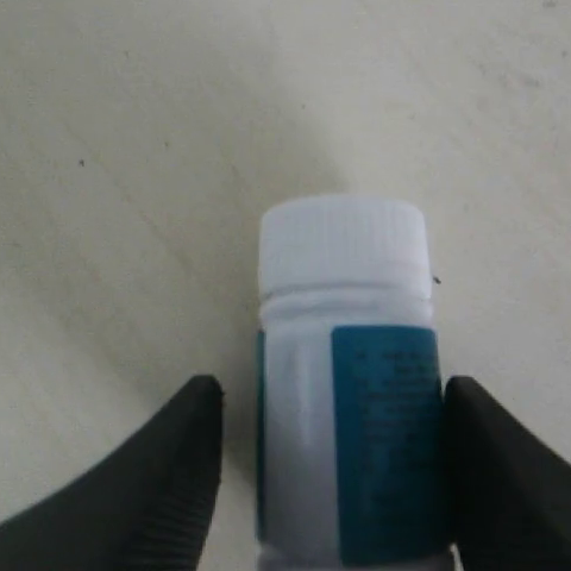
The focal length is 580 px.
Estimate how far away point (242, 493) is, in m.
0.126
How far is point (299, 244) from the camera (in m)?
0.108
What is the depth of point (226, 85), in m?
0.151
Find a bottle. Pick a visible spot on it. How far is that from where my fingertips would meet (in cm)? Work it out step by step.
Where the fingertips would meet: pixel (336, 417), depth: about 12.0 cm
Bottle: pixel (350, 488), depth: about 9.3 cm
Ahead = object depth - fingertip depth = 9.3 - 12.0 = -2.7 cm
Right of the fingertips: about 0.2 cm
Down from the fingertips: about 0.4 cm
Distance = sqrt(ahead^2 + right^2 + down^2) = sqrt((-2.7)^2 + 0.2^2 + 0.4^2) = 2.7 cm
